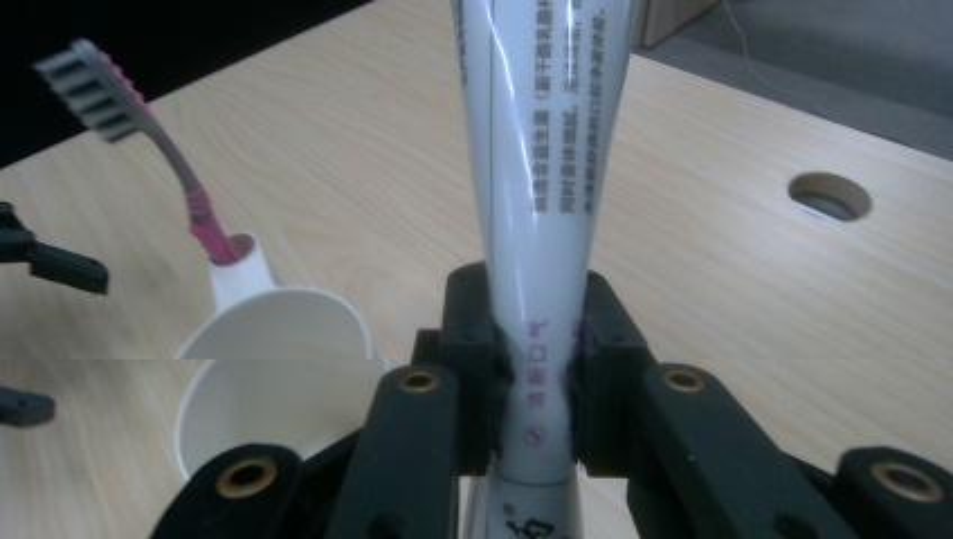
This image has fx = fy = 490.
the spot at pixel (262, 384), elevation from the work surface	7cm
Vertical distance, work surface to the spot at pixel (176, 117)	0cm
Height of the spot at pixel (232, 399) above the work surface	8cm
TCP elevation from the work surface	16cm
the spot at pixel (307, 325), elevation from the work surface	8cm
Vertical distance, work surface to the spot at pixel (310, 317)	9cm
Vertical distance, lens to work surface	25cm
